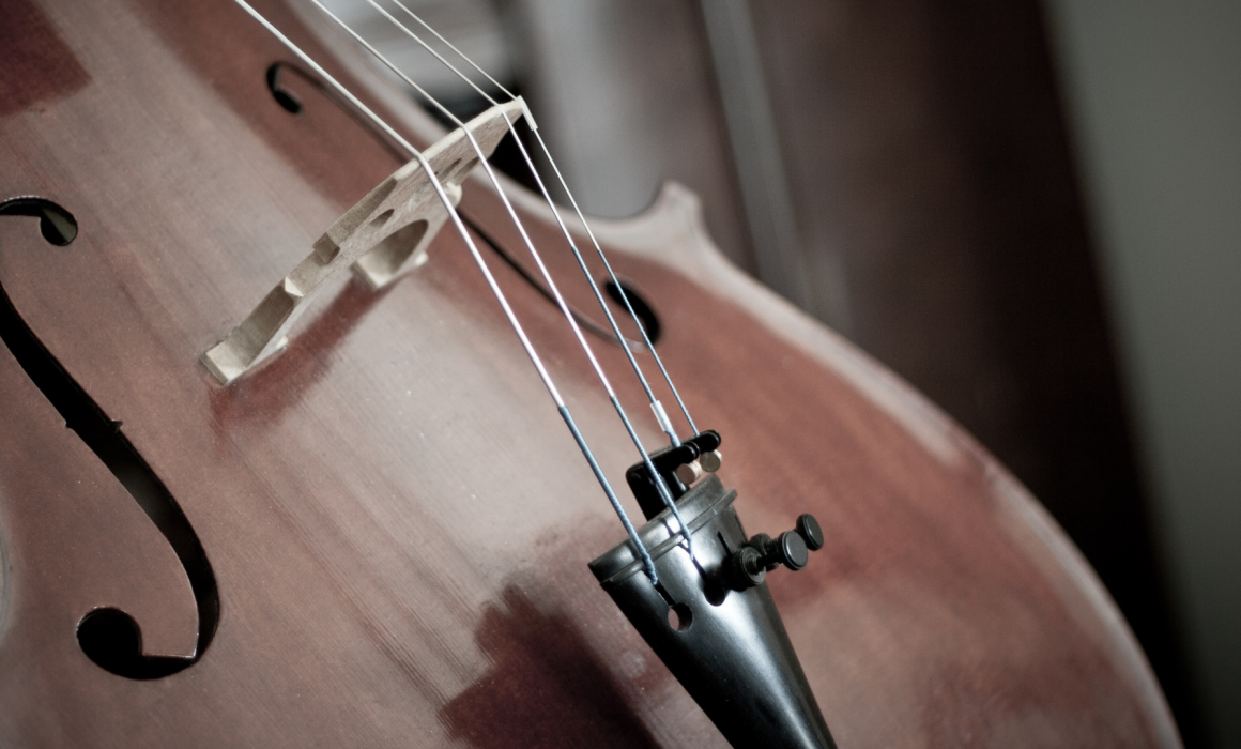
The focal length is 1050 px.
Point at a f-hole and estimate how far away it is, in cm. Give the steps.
Location: (327, 92)
Endpoints: (266, 71), (409, 159)
Apparent span = sqrt((409 - 266)^2 + (159 - 71)^2) = 168 px
Physical span ≈ 5.3 cm
Depth = focal length * physical span / apparent span = 1050 * 5.3 / 168 = 33.1 cm
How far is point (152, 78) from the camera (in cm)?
30.1
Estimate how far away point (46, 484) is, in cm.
23.6
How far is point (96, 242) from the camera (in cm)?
26.7
